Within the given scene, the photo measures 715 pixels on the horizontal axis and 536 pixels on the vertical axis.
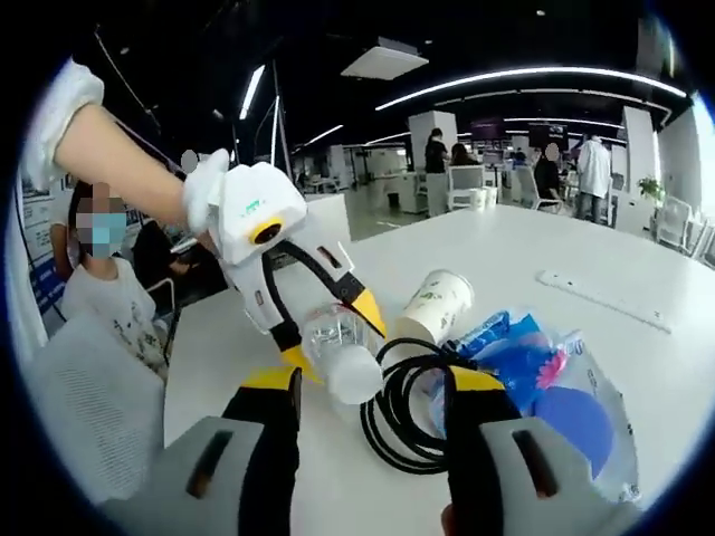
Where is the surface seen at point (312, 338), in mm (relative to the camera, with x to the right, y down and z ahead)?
(-42, 51, 162)

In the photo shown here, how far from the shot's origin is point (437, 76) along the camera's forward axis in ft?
9.461

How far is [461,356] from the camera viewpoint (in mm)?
190

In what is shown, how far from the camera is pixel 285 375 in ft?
0.309

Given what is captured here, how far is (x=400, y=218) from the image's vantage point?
12.902ft

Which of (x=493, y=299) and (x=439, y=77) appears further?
(x=439, y=77)

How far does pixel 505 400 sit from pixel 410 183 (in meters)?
4.192

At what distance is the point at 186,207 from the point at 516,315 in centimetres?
36.6

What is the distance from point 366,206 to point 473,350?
481.1 centimetres

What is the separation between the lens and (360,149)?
4.729m

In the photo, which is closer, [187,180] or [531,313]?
[187,180]

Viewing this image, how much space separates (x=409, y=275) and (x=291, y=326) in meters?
0.272

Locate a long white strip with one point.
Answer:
(603, 299)

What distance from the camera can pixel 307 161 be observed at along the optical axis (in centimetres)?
457.3

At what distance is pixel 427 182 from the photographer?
3.175 m

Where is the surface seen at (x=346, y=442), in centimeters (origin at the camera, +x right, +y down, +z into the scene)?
(-1.9, 14.4, 15.5)

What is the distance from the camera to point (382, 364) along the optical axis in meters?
0.235

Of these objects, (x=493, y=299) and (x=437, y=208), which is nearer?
(x=493, y=299)
